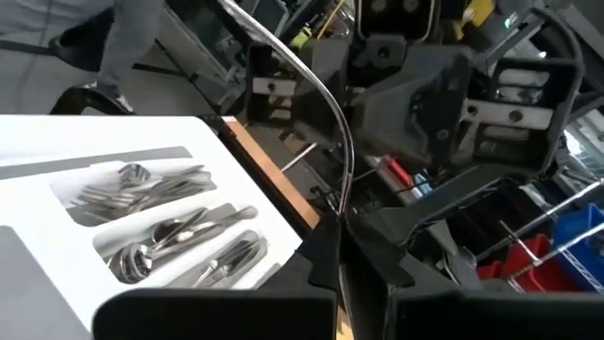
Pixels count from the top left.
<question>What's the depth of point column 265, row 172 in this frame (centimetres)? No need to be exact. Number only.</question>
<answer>62</answer>
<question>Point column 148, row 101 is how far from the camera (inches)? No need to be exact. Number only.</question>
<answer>78</answer>
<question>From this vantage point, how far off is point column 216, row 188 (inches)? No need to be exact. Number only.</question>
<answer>18</answer>
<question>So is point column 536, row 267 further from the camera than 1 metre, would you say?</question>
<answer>Yes</answer>
